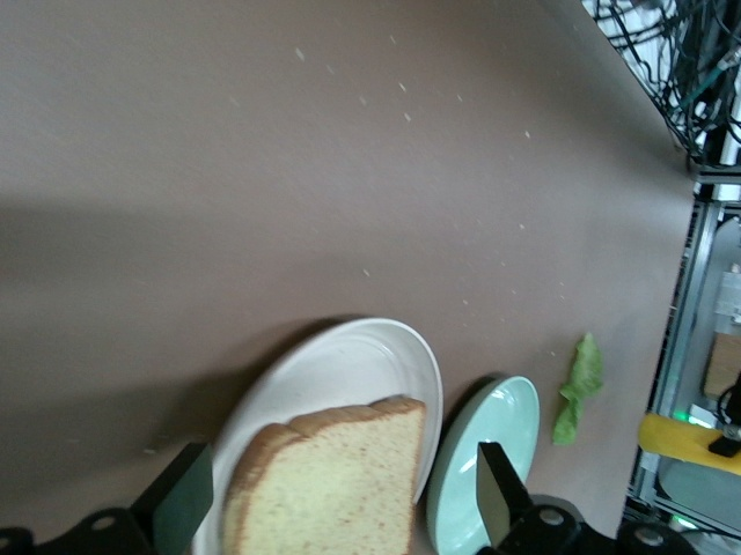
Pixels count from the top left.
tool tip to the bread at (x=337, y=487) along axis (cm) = 11
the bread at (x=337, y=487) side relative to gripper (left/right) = left
